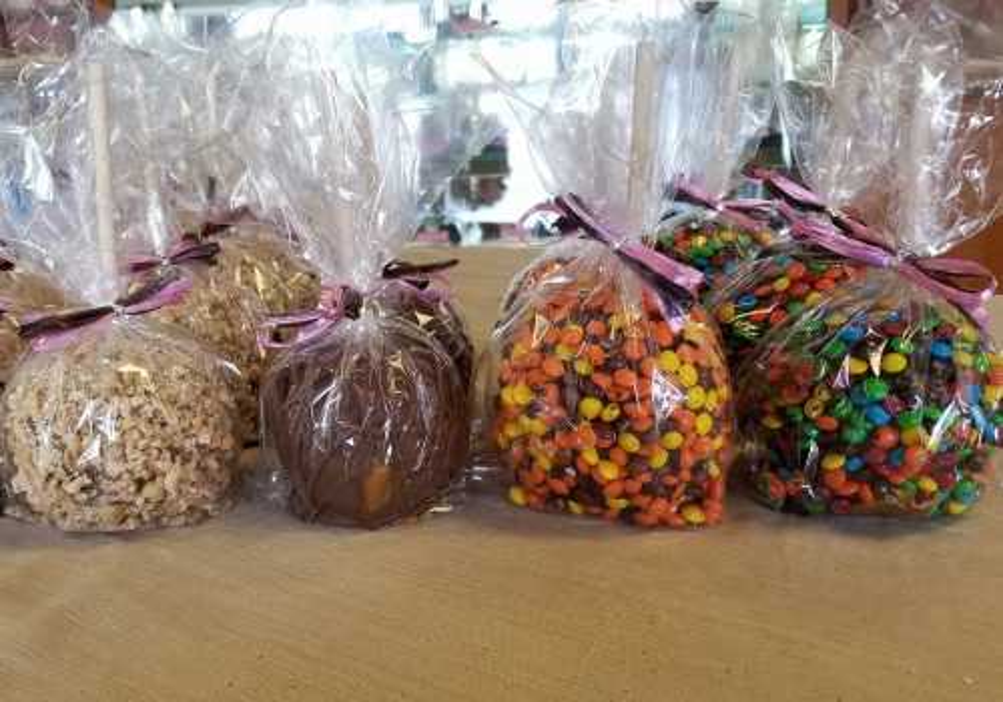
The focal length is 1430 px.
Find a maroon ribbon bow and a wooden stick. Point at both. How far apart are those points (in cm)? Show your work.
Maroon ribbon bow: pixel (344, 303), depth ≈ 55.2 cm
Wooden stick: pixel (101, 165), depth ≈ 54.3 cm
Difference in the image plane ≈ 10.5 cm
Depth difference = 55.2 - 54.3 = 0.9 cm
Straight-line distance = √(difference in the image plane² + depth difference²) = √(10.5² + 0.9²) = 10.5 cm
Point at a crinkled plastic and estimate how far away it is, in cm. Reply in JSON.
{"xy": [364, 329], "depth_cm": 55.0}
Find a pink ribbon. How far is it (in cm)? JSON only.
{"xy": [907, 267], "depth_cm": 56.1}
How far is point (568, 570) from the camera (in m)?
0.525
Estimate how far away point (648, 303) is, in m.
0.548
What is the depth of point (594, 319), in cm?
54.3
